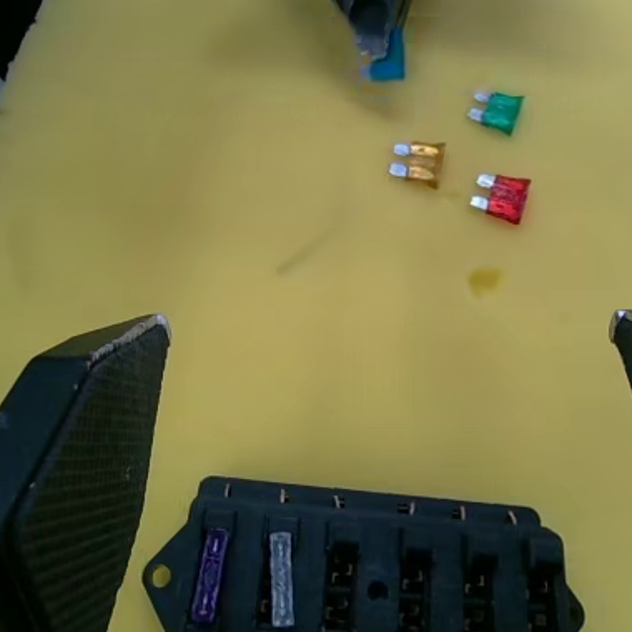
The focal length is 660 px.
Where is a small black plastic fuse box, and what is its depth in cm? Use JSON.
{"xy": [368, 602], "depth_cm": 14.5}
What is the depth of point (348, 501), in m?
0.166
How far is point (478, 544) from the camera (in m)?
0.153
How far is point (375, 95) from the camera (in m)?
0.253
